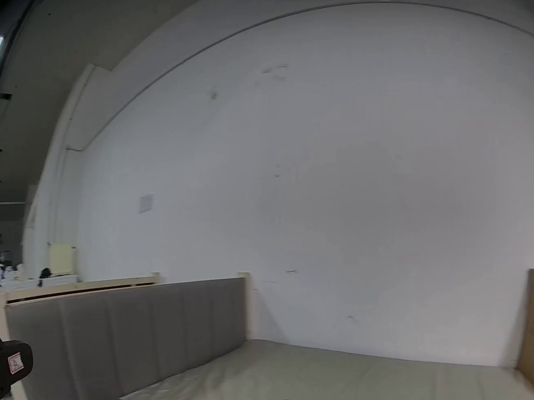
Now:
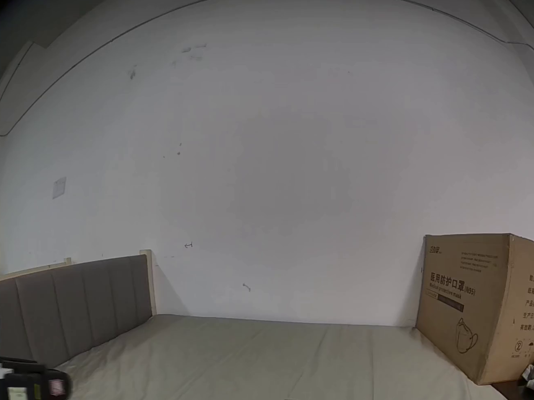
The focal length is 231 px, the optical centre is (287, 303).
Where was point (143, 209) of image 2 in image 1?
[241, 230]
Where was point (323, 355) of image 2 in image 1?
out of view
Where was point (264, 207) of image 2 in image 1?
[375, 236]
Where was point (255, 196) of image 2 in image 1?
[365, 223]
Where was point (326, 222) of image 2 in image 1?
[438, 254]
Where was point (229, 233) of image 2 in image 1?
[337, 261]
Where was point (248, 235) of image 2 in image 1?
[357, 264]
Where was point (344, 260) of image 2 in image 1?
[455, 295]
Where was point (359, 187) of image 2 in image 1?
[469, 217]
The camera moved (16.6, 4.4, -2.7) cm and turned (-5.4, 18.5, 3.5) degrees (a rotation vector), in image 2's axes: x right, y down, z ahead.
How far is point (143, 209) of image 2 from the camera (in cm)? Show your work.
In image 1: (241, 230)
Lens distortion: too large to triangulate
Depth by eye ≈ 112.0 cm
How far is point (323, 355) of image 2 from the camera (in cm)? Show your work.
In image 1: out of view, so can't triangulate
Depth by eye ≈ 80.1 cm
